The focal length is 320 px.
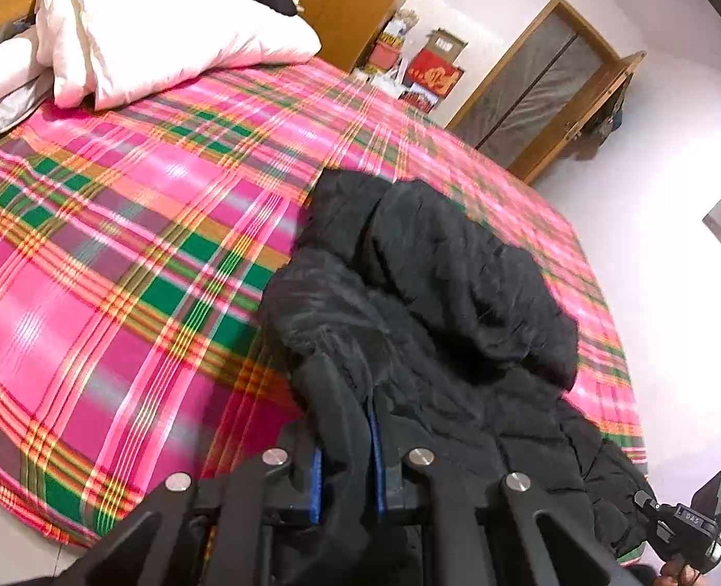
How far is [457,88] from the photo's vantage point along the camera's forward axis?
227.5 centimetres

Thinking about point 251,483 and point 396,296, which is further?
point 396,296

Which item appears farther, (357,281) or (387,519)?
(357,281)

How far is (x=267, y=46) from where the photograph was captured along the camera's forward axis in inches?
25.43

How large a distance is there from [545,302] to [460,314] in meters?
0.203

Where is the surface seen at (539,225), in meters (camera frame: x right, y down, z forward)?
(0.642, -0.250, 0.993)

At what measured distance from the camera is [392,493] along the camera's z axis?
0.225 feet

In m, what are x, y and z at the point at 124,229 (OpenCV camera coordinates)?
(-0.245, -0.071, 0.260)

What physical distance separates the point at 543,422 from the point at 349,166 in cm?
52.5

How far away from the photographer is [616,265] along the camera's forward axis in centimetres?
144.2

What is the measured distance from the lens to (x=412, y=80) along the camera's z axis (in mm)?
2185

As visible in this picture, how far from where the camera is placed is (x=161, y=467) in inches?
6.74

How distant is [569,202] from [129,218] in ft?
8.877

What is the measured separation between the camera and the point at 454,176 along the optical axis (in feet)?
2.767

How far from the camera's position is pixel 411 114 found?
1.083 metres

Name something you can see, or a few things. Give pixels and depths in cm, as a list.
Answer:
- plaid bedspread [118,246]: 24.6 cm

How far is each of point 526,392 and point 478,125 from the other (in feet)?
10.163

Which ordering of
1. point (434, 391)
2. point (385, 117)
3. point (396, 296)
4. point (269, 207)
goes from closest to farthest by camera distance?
1. point (434, 391)
2. point (396, 296)
3. point (269, 207)
4. point (385, 117)
